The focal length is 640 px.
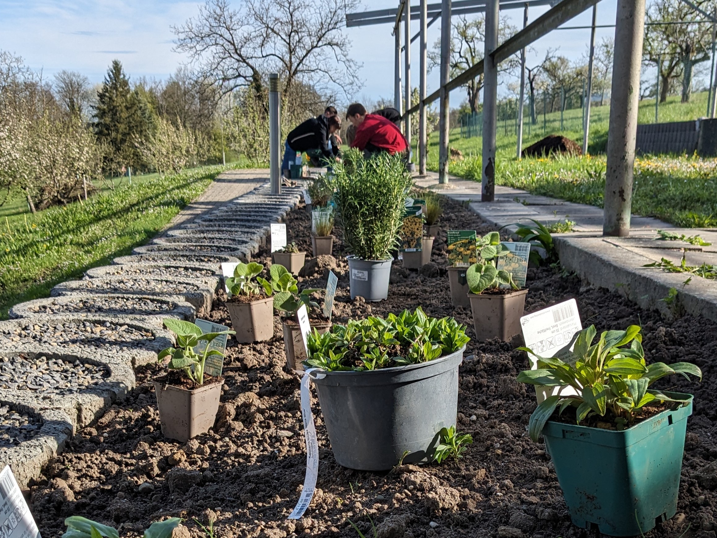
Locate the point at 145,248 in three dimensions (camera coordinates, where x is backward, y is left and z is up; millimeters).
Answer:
(-5807, 1942, 190)

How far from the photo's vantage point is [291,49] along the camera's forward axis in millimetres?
27023

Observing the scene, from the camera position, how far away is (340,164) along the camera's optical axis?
5140 millimetres

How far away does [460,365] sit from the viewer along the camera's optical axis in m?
2.69

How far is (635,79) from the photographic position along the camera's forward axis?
3.49 m

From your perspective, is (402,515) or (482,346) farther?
(482,346)

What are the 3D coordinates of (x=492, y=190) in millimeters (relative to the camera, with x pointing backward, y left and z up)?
(-6638, -1391, 817)

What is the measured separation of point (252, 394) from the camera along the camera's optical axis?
2570mm

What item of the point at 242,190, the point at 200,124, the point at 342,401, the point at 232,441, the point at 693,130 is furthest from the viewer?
the point at 200,124

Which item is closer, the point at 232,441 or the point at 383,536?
the point at 383,536

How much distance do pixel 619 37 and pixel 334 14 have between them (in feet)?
82.1

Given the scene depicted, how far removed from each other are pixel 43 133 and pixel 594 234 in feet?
68.5

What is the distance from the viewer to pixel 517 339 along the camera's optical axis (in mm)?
2829

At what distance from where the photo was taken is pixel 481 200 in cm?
675

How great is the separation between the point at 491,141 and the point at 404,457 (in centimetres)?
498

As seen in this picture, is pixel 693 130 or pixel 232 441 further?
pixel 693 130

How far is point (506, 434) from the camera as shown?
1.99m

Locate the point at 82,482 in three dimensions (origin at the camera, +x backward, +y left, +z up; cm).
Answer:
(-200, 87, -67)

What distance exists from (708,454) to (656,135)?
17.3 metres

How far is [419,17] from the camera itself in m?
13.0

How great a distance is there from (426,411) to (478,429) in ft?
0.98

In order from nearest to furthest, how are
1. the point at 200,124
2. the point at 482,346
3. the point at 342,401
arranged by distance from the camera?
the point at 342,401, the point at 482,346, the point at 200,124

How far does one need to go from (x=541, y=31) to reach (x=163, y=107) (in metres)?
43.4
